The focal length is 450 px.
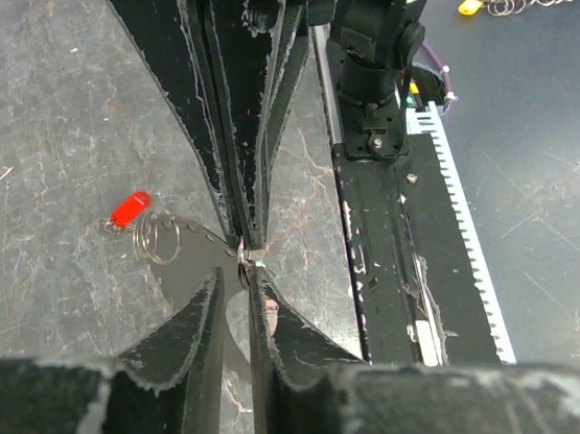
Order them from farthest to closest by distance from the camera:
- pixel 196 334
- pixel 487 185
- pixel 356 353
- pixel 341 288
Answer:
1. pixel 487 185
2. pixel 341 288
3. pixel 356 353
4. pixel 196 334

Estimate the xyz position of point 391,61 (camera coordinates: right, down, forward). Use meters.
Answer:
(0.099, -0.155, 0.462)

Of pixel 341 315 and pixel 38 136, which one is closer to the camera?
pixel 341 315

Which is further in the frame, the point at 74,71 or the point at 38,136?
the point at 74,71

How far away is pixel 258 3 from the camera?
102 millimetres

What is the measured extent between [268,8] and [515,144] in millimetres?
503

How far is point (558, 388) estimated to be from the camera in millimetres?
35

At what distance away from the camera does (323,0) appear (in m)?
0.152

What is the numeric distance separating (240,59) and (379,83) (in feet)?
1.406

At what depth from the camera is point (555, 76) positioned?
0.591 meters

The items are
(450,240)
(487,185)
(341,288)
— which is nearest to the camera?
(341,288)

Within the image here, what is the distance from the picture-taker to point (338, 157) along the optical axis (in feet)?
1.699

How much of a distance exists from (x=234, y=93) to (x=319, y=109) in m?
0.450

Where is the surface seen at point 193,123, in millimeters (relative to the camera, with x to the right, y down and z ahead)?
(-26, -25, 121)

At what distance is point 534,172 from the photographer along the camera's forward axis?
20.30 inches

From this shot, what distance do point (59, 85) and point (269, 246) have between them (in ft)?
1.175

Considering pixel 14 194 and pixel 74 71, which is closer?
pixel 14 194

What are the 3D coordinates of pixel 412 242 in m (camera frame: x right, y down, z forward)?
(0.120, 0.025, 0.465)

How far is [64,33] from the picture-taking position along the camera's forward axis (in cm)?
60.6

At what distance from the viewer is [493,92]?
574 mm

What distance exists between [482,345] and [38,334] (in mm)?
405

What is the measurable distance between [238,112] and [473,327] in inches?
14.79

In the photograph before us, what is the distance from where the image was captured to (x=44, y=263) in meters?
0.434
